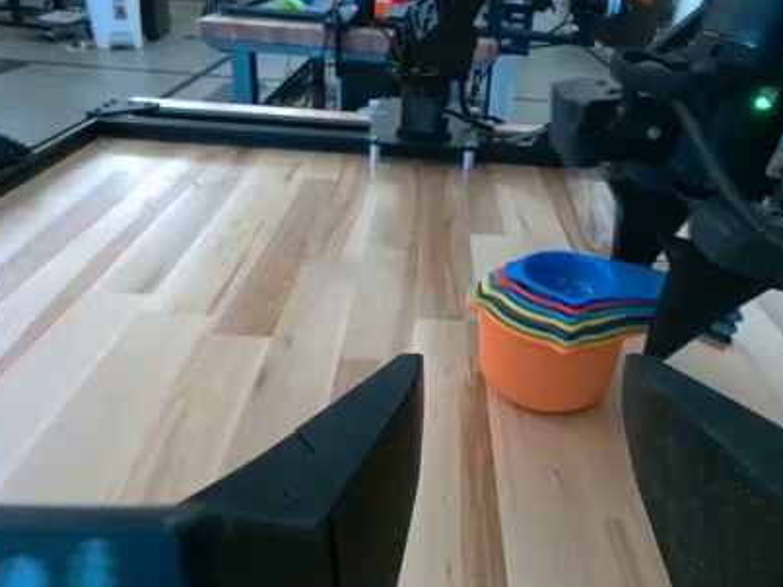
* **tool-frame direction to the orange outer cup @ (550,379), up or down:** down
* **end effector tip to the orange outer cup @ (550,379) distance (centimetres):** 23.9
